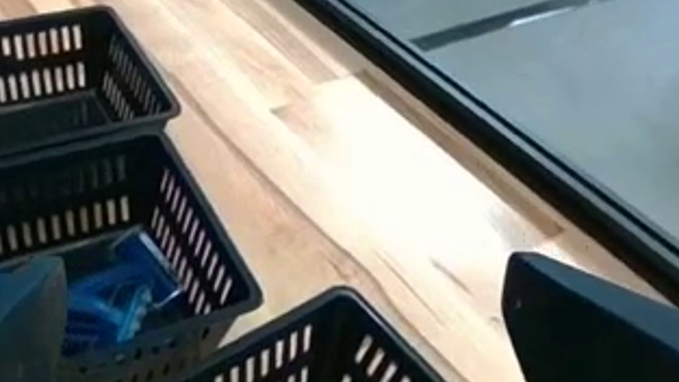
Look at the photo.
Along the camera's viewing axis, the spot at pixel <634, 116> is 211.1 cm out.
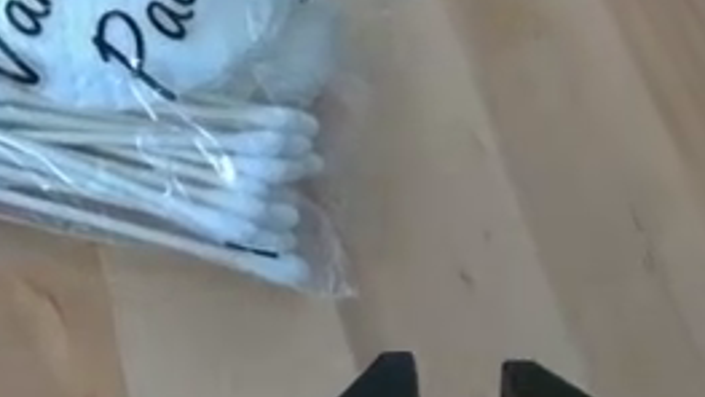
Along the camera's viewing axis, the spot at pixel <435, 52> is 20.8 cm out.
